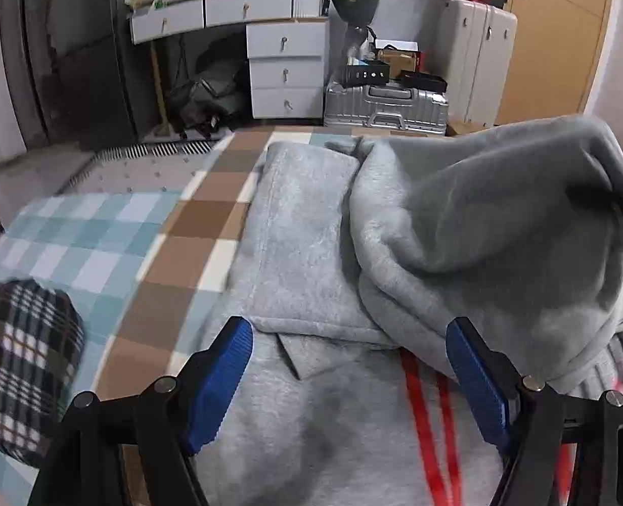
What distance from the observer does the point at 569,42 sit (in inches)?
41.39

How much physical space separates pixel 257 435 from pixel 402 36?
1.835 m

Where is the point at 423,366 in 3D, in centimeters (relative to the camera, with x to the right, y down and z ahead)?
(7.6, 8.0, 19.8)

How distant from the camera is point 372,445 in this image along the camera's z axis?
0.163 metres

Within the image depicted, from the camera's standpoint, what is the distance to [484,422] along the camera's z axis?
7.2 cm

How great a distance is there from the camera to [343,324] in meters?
0.197

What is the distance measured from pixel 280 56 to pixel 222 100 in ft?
1.237

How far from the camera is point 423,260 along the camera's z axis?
202 mm

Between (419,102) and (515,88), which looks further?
(515,88)

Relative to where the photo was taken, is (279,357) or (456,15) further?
(456,15)

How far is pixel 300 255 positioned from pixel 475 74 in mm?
1373

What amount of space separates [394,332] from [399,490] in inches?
4.08

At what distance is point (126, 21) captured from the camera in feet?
3.201

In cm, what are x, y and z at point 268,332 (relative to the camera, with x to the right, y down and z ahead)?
(-2.9, 5.4, 20.5)

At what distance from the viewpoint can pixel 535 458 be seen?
0.044 metres

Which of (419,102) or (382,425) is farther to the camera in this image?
(419,102)

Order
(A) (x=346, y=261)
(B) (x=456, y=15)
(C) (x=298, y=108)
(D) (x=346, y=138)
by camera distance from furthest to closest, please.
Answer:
(C) (x=298, y=108), (B) (x=456, y=15), (D) (x=346, y=138), (A) (x=346, y=261)

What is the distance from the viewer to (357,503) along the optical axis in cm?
13.8

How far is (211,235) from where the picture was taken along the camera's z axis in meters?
0.302

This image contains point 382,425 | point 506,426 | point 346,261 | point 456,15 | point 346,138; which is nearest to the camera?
point 506,426

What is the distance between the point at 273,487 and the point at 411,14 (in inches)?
74.16

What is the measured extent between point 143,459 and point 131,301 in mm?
230

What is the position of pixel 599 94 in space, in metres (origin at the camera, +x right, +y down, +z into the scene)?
(1.849, -1.041, 1.168)
